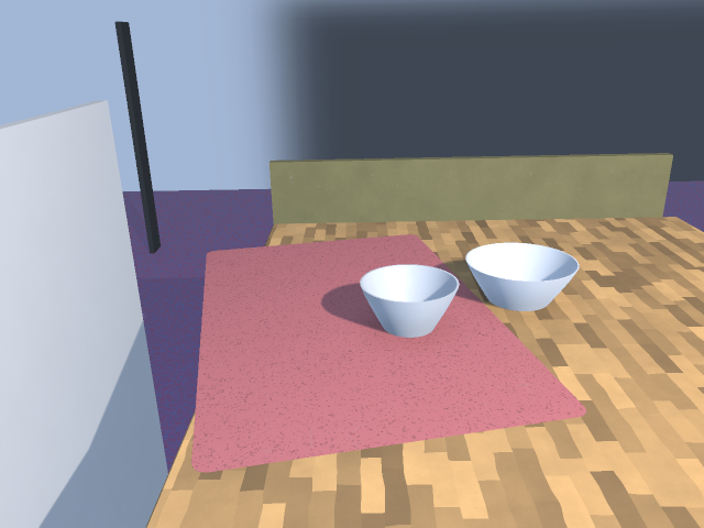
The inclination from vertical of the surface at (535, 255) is 29°.
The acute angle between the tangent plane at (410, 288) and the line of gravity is 26°.
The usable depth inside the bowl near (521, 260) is 5 centimeters.
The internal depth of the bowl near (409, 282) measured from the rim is 5 centimeters.
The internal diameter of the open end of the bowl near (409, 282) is 11 centimeters.
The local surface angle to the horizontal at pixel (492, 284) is 61°.
